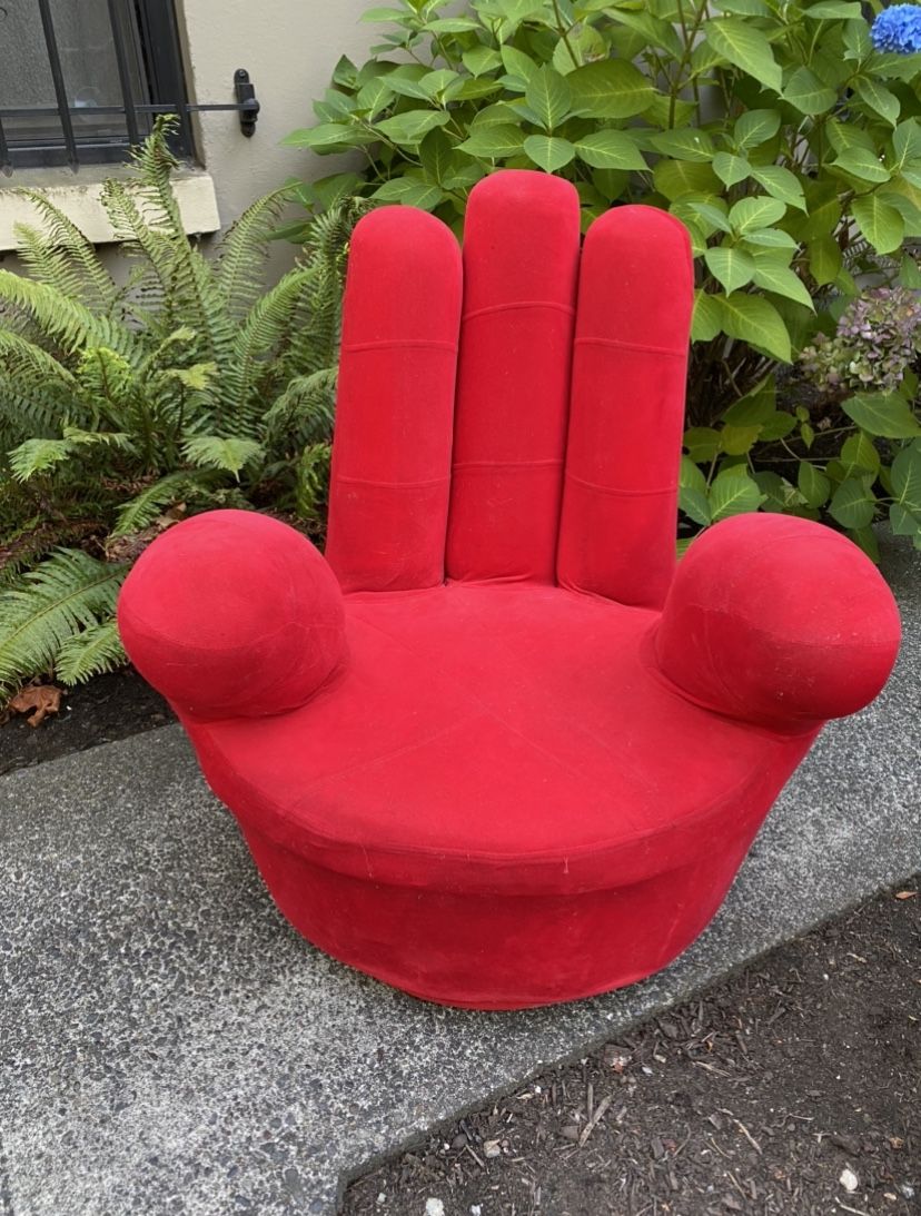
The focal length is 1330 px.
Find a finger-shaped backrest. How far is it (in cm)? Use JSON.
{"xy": [512, 375], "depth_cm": 159.2}
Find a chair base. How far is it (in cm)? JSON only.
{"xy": [498, 930], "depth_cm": 134.3}
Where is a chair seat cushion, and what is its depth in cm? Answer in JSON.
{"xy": [495, 748], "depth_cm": 134.1}
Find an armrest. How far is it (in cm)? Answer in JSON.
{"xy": [778, 624], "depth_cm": 124.4}
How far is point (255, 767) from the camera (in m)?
1.343
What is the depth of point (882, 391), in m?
2.257
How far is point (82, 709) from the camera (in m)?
2.059
